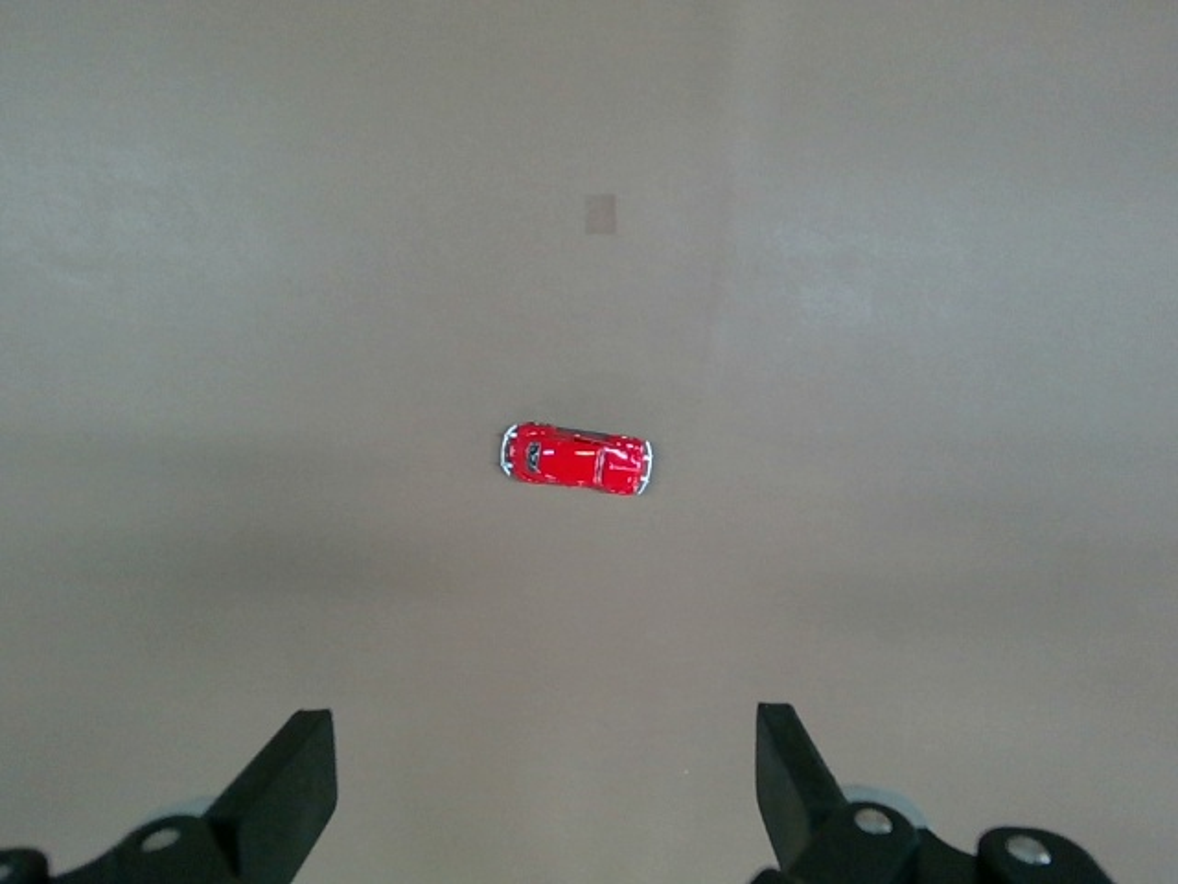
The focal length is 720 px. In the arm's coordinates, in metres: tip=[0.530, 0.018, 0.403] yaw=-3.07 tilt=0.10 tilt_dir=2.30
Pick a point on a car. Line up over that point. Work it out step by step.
Car: at (538, 452)
Spot straight below the gripper: (551, 450)
Error right in the image ≈ -0.009 m
Error up in the image ≈ -0.001 m
Image right, in the arm's axes = (cos(yaw), sin(yaw)) = (cos(-3.07), sin(-3.07)) = (-0.997, -0.072)
Image up, in the arm's axes = (-sin(yaw), cos(yaw)) = (0.072, -0.997)
Move = error right * image right + error up * image up = -0.009 * (-0.997, -0.072) + (-0.001) * (0.072, -0.997) = (0.009, 0.002) m
Goal = tip + move = (0.530, 0.018) + (0.009, 0.002) = (0.539, 0.020) m
Length of the move = sqrt(0.009^2 + 0.002^2) = 0.009 m
Lined up before the move (within 0.02 m)? 0.009 < 0.02, so yes
